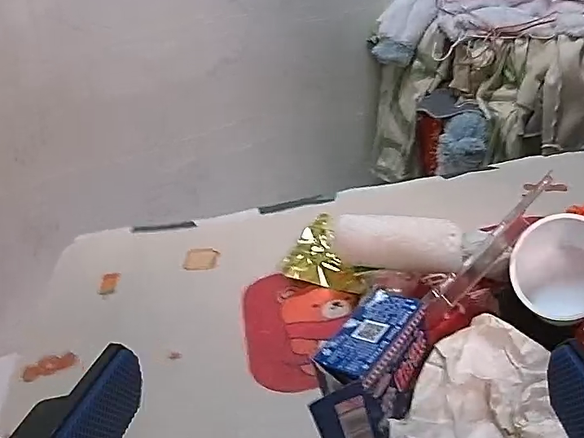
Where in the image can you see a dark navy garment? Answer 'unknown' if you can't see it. unknown
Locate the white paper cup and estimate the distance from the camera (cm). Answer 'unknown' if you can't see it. (562, 265), 36 centimetres
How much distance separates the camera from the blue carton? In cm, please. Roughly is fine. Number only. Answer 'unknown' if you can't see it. 31
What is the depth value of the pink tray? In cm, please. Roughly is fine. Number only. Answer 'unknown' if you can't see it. unknown
